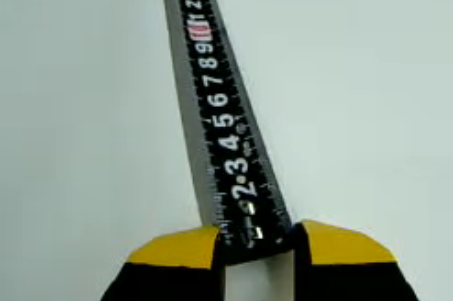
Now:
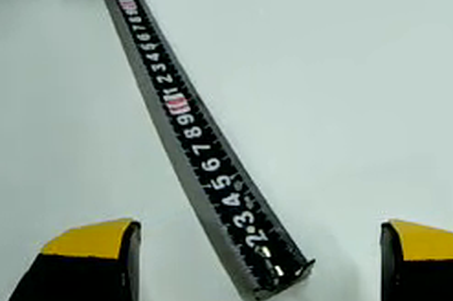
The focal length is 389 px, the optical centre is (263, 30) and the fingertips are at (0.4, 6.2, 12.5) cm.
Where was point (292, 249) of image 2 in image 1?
[280, 212]
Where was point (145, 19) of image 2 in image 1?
out of view
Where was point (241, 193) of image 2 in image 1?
[241, 137]
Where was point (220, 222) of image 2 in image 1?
[210, 163]
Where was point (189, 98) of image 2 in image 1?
[214, 28]
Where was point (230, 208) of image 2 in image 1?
[225, 150]
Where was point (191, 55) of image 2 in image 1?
out of view
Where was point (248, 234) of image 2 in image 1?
[236, 183]
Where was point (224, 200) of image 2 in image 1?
[221, 141]
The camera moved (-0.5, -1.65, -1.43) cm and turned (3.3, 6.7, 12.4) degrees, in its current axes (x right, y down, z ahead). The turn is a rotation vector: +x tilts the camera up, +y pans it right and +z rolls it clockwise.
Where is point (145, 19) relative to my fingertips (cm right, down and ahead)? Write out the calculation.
In image 1: out of view, so can't triangulate
Depth by eye ≈ 24.7 cm
Right of the camera ≈ -7.7 cm
Down from the camera ≈ -0.7 cm
From the fingertips = (right, down, depth) − fingertips = (-7.7, -0.7, 24.7) − (0.4, 6.2, 12.5) = (-8.1, -6.9, 12.2) cm
Between the fingers? no
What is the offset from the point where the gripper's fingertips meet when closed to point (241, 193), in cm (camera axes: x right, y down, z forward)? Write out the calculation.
In image 1: (241, 137)
Lens distortion: too large to triangulate
Depth by eye ≈ 15.4 cm
Right of the camera ≈ -0.9 cm
Down from the camera ≈ 6.9 cm
From the fingertips = (right, down, depth) − fingertips = (-0.9, 6.9, 15.4) − (0.4, 6.2, 12.5) = (-1.3, 0.7, 2.9) cm
Between the fingers? no
